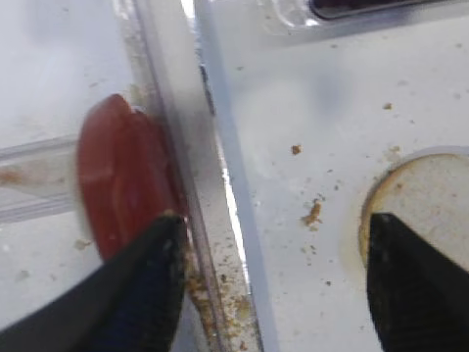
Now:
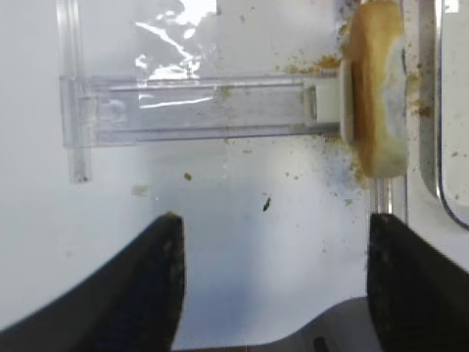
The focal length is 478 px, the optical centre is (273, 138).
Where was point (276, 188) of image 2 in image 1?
out of view
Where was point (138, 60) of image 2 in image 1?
out of view
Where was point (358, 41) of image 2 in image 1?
out of view
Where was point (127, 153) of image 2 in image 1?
out of view
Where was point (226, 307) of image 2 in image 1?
out of view
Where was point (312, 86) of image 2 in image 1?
out of view
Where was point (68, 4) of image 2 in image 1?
out of view
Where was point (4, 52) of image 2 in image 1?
out of view
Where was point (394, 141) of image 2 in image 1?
out of view
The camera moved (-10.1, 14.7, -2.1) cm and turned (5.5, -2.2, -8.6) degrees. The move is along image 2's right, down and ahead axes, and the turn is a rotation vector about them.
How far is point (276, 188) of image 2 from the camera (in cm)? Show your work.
In image 1: out of view, so can't triangulate
Depth ≈ 27.6 cm
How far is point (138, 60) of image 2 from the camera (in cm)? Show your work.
In image 1: out of view, so can't triangulate
Depth ≈ 26.6 cm
